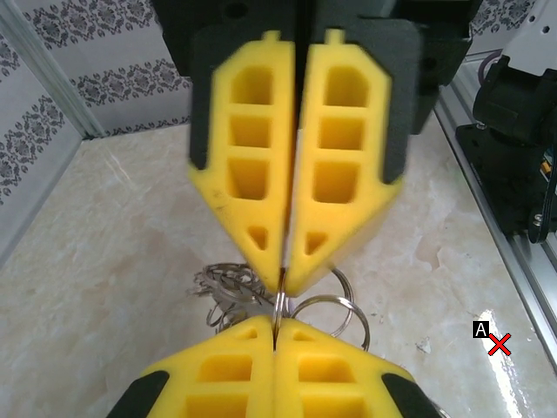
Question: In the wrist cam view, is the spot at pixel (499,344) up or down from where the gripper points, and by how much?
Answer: 0.180 m down

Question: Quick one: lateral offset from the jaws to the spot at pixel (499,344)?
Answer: 0.212 m to the right

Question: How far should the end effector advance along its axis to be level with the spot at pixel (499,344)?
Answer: 0.164 m

